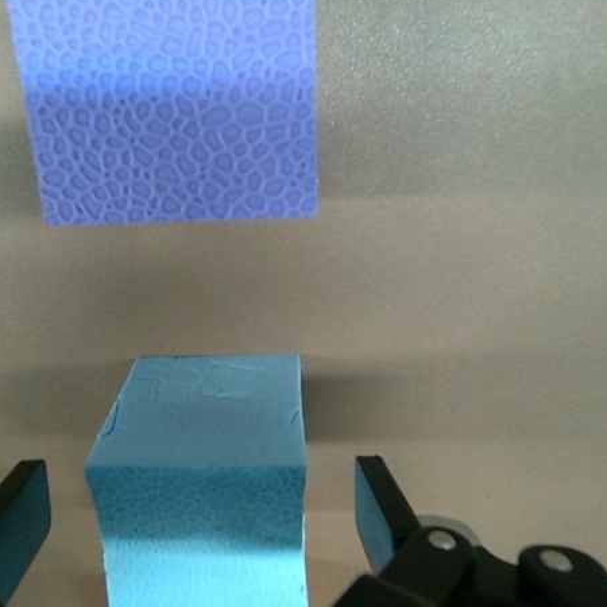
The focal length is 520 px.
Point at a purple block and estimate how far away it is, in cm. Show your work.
Pixel: (169, 87)
Edge pixels: (24, 92), (314, 90)
Size in the image = sqrt((314 - 24)^2 + (92 - 90)^2) = 290 px
Real size: about 5.5 cm
Distance from the camera = focal length * real size / size in the image = 520 * 5.5 / 290 = 9.9 cm
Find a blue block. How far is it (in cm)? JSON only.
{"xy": [203, 484], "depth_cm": 13.1}
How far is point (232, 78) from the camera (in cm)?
9.5
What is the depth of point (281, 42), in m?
0.09
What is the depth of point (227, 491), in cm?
13.1
